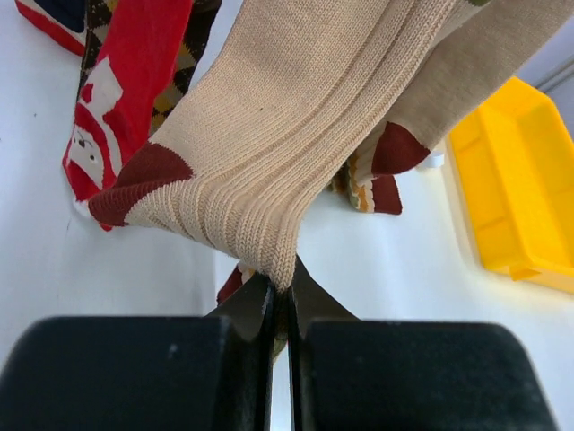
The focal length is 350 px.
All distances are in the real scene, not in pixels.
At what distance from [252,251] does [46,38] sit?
31.3 cm

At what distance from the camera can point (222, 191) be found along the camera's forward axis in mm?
113

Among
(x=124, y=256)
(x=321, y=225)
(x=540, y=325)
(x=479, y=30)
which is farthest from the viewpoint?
(x=540, y=325)

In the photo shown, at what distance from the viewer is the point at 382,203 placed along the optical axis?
0.385m

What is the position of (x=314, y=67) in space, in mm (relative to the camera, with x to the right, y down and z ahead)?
(9, -54, 126)

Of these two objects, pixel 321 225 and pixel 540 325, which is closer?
pixel 321 225

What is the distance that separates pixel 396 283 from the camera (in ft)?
1.151

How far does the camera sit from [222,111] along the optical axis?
12.9cm

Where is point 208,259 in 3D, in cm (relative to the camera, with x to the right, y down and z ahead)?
(-6.2, 3.2, 27.3)

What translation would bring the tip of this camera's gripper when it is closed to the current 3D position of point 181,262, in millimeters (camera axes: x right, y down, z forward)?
(-76, 15, 113)

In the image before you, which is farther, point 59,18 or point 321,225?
point 321,225

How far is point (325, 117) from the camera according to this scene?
123 millimetres

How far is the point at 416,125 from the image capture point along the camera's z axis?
0.247 m

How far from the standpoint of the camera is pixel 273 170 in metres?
0.117

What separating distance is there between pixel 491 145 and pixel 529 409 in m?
0.490

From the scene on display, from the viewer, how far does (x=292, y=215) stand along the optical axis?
10.7 cm

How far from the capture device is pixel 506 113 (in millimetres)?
650

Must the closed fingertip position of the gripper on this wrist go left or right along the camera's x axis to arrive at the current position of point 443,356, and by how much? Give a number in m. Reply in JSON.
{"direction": "right", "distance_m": 0.018}

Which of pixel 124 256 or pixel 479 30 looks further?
pixel 124 256

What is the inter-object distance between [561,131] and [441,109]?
516 millimetres

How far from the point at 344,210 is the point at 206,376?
13.30 inches

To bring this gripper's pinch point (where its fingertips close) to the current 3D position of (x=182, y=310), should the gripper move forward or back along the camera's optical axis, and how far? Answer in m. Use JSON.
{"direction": "forward", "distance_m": 0.098}

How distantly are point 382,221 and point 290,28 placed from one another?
283 mm

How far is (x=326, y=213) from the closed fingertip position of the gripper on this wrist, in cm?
20.6

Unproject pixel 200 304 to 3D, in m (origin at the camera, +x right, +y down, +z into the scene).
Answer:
(-0.063, 0.063, 0.255)

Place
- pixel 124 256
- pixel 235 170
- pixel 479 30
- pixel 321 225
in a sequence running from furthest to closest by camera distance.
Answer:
pixel 321 225, pixel 124 256, pixel 479 30, pixel 235 170

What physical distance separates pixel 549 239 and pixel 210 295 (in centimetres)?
52.7
